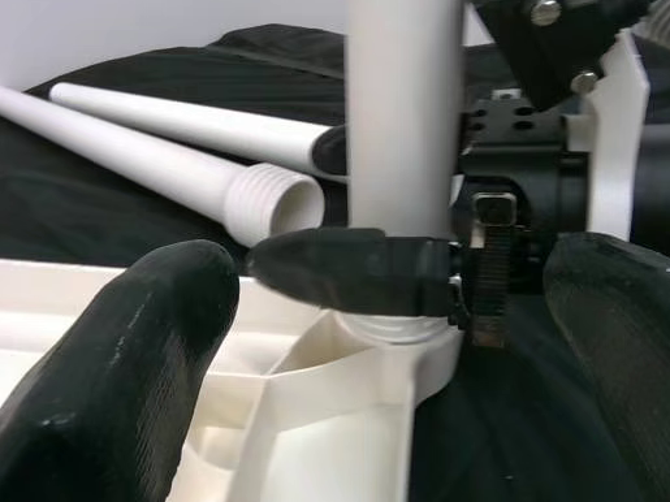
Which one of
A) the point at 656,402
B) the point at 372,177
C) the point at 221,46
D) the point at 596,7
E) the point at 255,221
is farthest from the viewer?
the point at 221,46

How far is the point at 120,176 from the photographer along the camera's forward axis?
13.68 inches

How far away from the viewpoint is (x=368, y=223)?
0.18 m

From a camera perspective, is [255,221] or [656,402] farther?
[255,221]

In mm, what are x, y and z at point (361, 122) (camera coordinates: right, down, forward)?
(8, -41, 166)

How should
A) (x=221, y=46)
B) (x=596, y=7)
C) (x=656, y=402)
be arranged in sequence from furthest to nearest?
(x=221, y=46)
(x=596, y=7)
(x=656, y=402)

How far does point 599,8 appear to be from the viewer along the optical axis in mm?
121

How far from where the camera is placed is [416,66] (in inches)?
5.86

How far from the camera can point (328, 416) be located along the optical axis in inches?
7.61

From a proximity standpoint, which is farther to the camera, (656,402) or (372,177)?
(372,177)

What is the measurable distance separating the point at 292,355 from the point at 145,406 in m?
0.13

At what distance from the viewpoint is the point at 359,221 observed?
0.18m

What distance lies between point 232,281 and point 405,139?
0.08 metres

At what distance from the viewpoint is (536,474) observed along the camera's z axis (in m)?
0.19

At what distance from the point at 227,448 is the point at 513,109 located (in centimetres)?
14.5

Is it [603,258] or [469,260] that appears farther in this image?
[469,260]

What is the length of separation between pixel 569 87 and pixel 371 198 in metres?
0.07

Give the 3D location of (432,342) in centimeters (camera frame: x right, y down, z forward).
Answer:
(3.5, 3.3, 18.9)

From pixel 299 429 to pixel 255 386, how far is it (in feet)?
0.08

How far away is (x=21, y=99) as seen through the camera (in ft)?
1.35

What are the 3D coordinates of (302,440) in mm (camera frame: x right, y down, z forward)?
(-11, 66, 188)

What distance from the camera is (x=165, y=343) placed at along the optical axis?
69 millimetres
